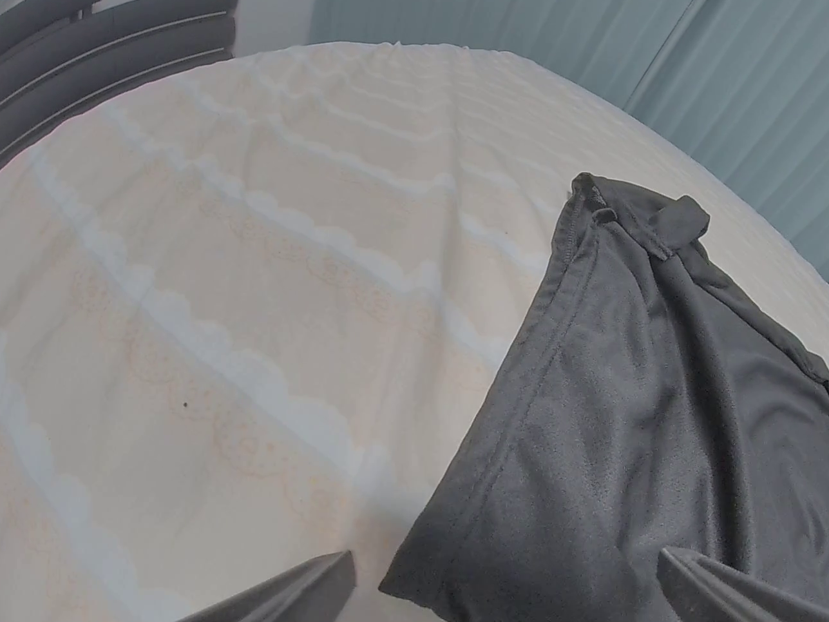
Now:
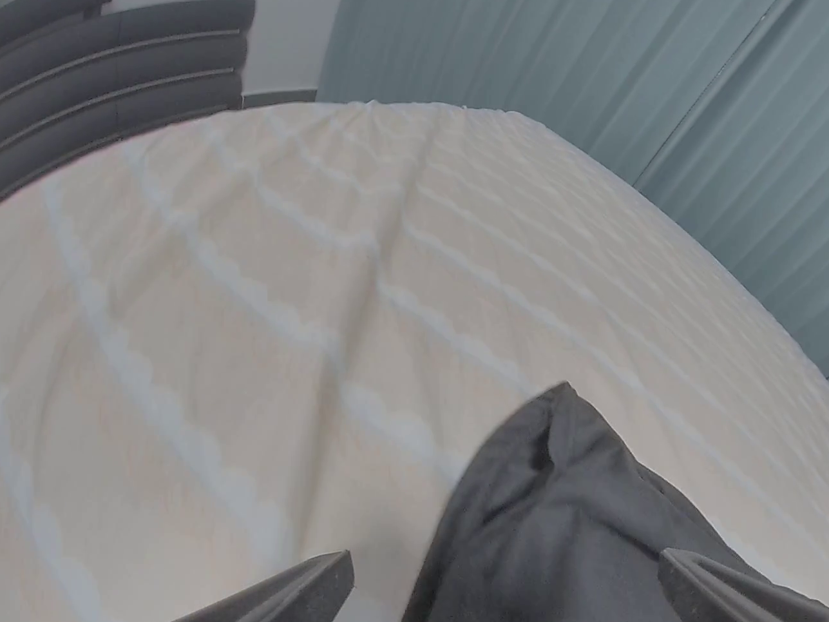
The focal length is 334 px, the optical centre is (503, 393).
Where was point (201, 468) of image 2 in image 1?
[383, 174]
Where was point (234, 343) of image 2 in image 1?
[381, 138]
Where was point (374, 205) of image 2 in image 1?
[436, 93]
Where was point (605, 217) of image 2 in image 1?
[599, 122]
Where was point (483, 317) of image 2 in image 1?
[526, 149]
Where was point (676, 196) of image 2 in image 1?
[663, 119]
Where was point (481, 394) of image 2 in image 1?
[536, 176]
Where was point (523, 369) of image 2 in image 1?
[558, 173]
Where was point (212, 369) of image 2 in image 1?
[372, 145]
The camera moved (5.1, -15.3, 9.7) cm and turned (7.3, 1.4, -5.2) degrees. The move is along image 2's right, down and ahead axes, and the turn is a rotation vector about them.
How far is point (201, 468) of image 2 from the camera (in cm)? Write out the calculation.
Match in image 1: (383, 174)
Lens distortion: too large to triangulate
Estimated depth ≈ 10.4 cm
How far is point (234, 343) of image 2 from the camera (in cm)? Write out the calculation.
Match in image 1: (381, 138)
Lens distortion: too large to triangulate
Estimated depth ≈ 13.8 cm
